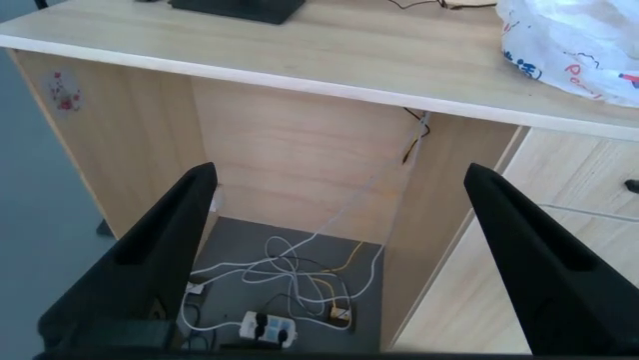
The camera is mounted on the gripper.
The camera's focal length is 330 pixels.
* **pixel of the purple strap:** can't see any purple strap
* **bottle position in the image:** no bottle visible
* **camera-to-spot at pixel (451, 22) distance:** 64.5 cm
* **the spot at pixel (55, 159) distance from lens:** 157.6 cm
